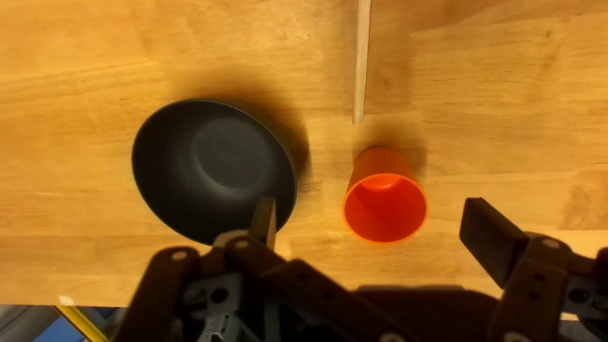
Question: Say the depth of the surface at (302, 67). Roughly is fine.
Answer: Maybe 0.35 m.

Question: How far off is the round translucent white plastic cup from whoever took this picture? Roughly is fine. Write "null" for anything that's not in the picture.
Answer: null

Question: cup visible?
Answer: Yes.

